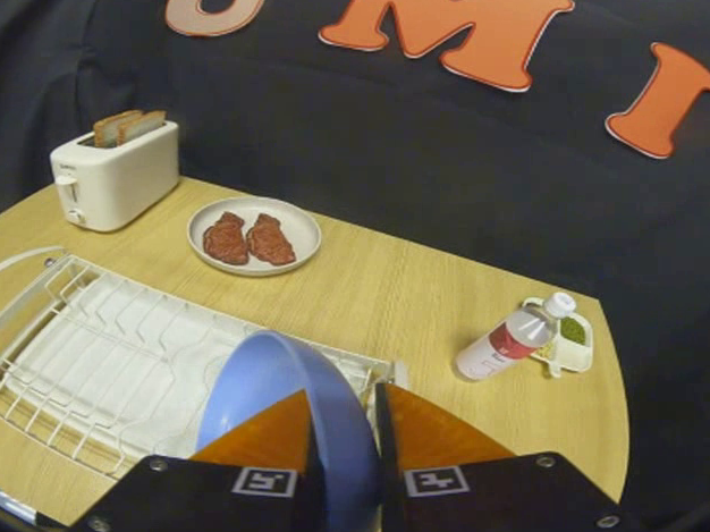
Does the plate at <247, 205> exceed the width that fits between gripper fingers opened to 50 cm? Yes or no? No.
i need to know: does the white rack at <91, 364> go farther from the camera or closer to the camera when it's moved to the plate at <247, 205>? farther
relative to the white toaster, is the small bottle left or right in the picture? right
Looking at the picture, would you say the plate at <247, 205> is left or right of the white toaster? right
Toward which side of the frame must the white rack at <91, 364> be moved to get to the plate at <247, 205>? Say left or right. right
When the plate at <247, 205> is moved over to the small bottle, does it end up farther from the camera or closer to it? closer
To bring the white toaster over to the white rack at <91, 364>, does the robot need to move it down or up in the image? down
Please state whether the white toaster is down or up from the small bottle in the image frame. up
